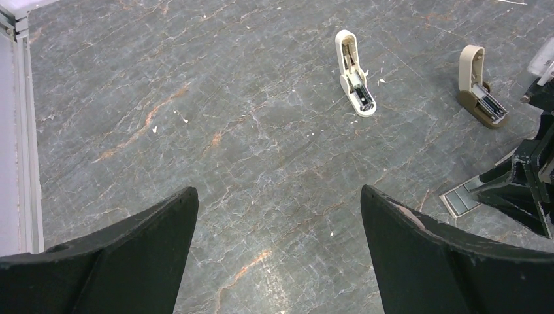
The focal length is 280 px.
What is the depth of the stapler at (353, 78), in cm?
35.2
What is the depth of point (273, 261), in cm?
34.2
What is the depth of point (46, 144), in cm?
42.4
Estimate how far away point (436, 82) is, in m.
0.385
